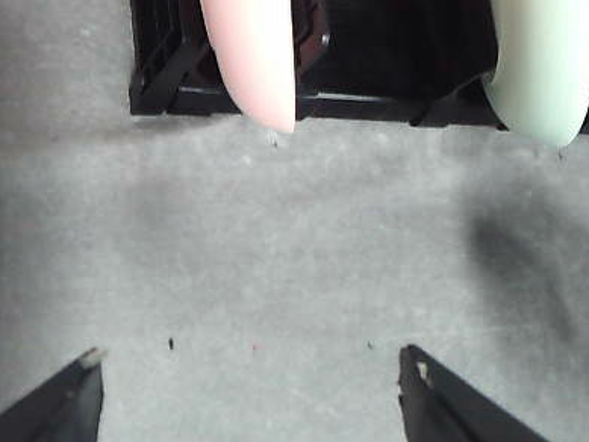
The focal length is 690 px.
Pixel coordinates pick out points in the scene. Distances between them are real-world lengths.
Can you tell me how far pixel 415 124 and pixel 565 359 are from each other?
6.75 inches

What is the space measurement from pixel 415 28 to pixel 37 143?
238 millimetres

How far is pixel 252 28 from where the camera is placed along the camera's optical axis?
0.768 feet

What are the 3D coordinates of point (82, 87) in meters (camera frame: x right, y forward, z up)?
(-0.104, 0.332, 0.066)

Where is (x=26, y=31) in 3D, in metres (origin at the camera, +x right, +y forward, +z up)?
(-0.130, 0.325, 0.092)

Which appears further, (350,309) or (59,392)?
(350,309)

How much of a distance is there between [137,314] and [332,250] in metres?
0.11

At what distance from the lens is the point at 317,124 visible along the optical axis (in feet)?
1.29

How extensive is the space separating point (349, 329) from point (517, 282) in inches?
4.94

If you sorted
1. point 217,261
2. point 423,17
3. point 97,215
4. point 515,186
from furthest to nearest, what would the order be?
point 515,186, point 423,17, point 217,261, point 97,215

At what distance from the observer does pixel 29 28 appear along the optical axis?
0.33 m

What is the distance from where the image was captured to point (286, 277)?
1.186 ft

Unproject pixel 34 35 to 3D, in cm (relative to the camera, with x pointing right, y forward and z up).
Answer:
(-12.6, 32.6, 9.0)

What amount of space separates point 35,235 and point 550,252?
1.041ft

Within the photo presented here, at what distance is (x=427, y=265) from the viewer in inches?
15.96

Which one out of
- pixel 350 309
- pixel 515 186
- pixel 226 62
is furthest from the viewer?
pixel 515 186

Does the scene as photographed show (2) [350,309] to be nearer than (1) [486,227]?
Yes

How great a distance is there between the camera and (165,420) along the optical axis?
317 mm

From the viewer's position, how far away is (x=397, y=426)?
0.37m

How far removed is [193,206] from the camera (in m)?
0.34

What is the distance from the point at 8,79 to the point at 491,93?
0.25 meters

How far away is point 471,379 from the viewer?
40.2 cm
